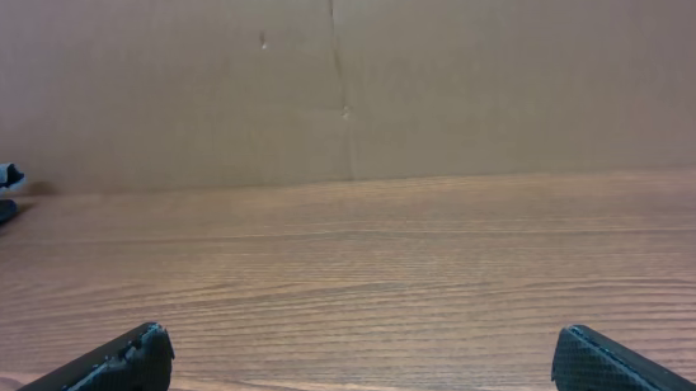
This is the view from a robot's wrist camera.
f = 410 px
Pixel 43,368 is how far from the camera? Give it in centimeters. 36.0 cm
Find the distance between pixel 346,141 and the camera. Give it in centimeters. 62.0 cm
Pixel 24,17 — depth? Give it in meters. 0.602 m
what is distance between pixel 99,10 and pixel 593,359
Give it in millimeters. 704 mm
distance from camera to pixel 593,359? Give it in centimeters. 7.8 cm
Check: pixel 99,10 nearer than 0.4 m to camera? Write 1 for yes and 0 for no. 0
